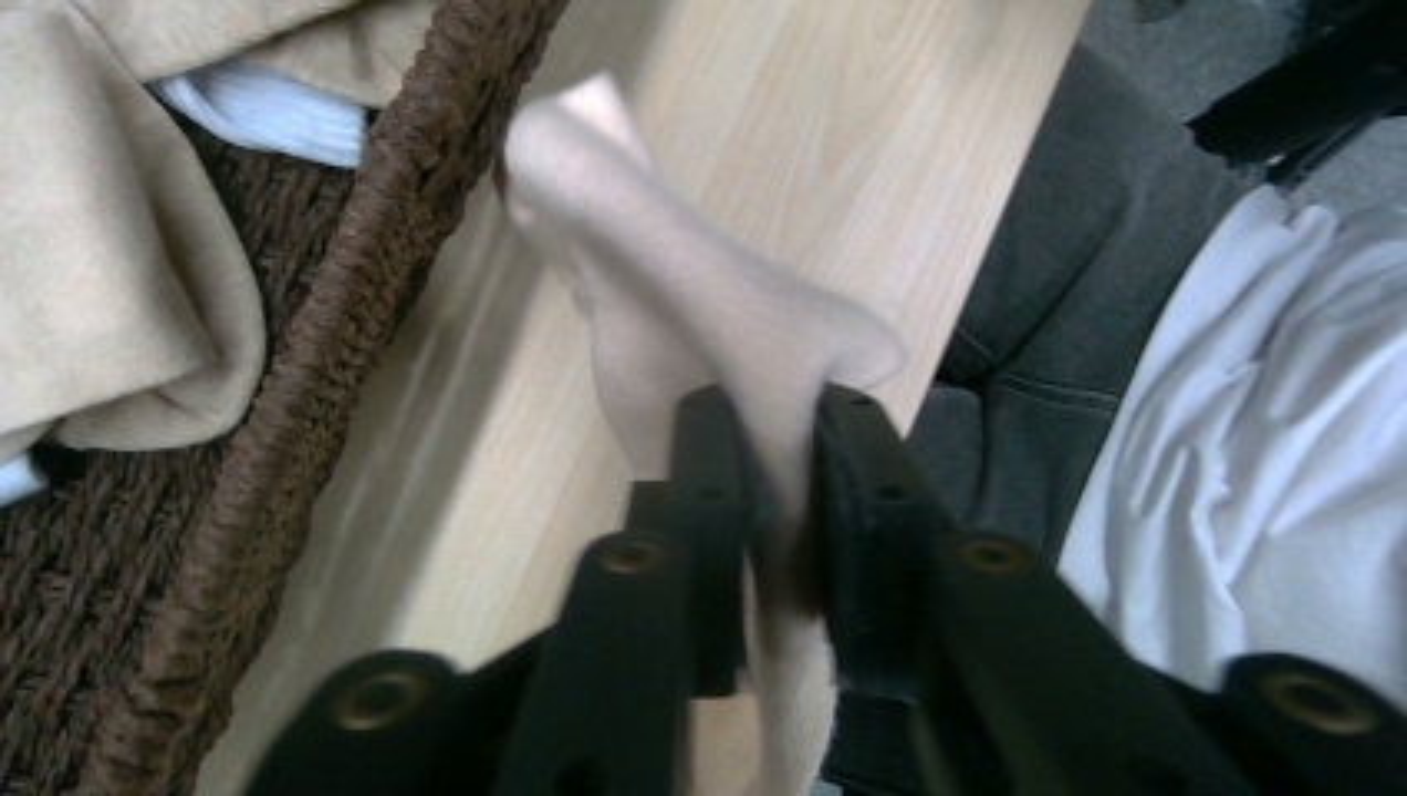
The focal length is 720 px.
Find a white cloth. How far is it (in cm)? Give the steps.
Location: (260, 107)
Endpoints: (248, 147), (269, 71)
Span in pixels = √((269 - 248)² + (147 - 71)²) = 79 px
Physical span ≈ 2.0 cm
Depth = focal length × physical span / span in pixels = 720 × 2.0 / 79 = 18.2 cm
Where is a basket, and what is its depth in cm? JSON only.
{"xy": [147, 555], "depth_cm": 19.0}
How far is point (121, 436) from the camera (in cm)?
18.1
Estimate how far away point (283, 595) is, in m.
0.203
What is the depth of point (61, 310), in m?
0.155
